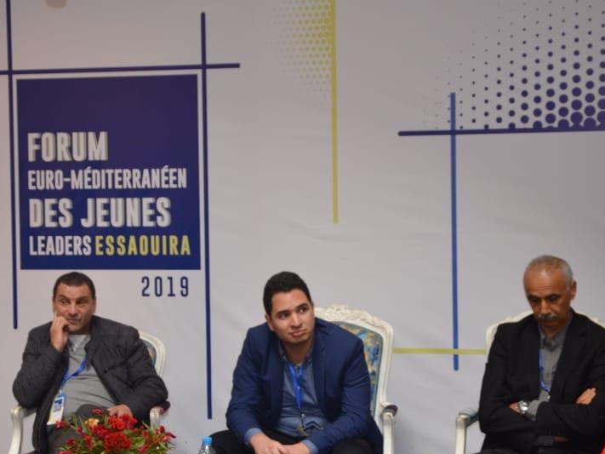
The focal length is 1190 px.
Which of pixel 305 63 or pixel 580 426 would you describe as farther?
pixel 305 63

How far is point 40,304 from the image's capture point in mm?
6214

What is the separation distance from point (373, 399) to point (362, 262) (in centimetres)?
80

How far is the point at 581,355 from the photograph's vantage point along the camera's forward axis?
4742mm

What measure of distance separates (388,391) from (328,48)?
67.4 inches

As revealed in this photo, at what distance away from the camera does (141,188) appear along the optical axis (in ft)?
20.1

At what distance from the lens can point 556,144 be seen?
5.68m

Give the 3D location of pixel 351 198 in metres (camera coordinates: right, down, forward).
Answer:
(0.24, -0.14, 5.88)

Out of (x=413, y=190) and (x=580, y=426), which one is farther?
(x=413, y=190)

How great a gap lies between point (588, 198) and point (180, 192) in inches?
79.2

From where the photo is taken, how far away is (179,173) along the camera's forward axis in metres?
6.07

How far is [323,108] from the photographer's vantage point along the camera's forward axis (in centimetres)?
591

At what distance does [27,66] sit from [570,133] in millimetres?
2805

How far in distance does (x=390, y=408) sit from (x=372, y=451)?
0.25m

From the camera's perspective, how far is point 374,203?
5.86 m

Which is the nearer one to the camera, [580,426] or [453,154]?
[580,426]

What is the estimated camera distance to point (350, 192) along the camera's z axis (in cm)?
589

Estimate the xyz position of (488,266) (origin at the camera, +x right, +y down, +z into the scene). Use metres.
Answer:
(0.89, 0.19, 5.75)

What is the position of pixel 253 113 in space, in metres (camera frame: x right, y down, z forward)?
(-0.24, -0.57, 5.97)

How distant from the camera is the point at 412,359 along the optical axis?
582 centimetres

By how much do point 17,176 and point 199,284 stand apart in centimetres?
114
